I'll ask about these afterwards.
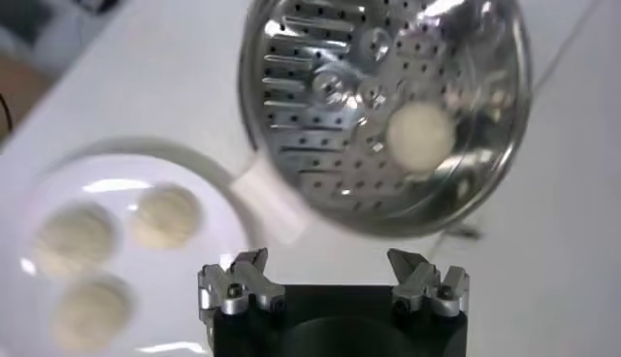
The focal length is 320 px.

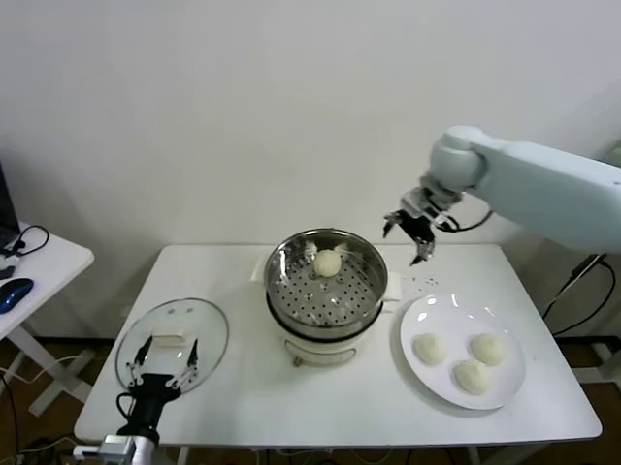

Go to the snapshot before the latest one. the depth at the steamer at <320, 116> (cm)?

34.8

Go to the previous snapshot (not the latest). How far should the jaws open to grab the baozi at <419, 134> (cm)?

7.3

